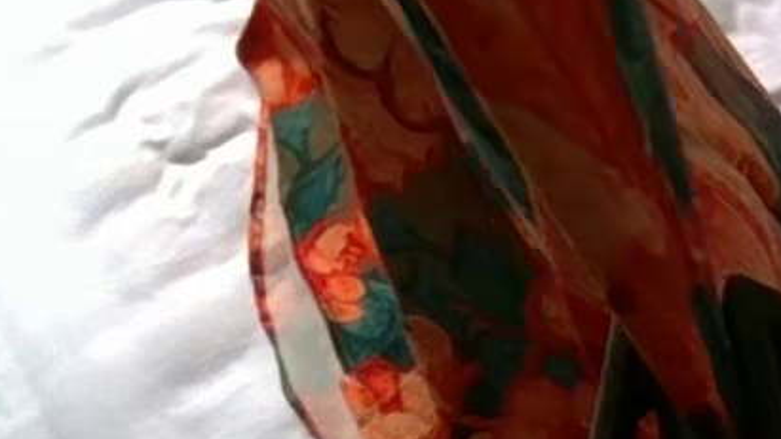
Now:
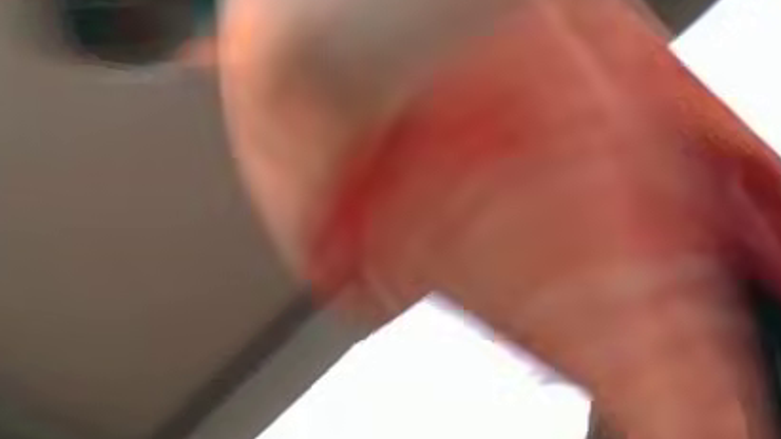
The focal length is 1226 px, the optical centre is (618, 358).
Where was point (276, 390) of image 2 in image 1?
out of view
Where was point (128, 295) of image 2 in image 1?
out of view
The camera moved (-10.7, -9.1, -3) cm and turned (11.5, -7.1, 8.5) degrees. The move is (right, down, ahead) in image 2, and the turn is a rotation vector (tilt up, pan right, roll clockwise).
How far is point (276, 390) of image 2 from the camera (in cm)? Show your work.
In image 1: out of view, so can't triangulate
Depth: about 176.5 cm
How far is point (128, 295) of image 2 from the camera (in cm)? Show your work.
In image 1: out of view, so can't triangulate
Depth: about 159.0 cm
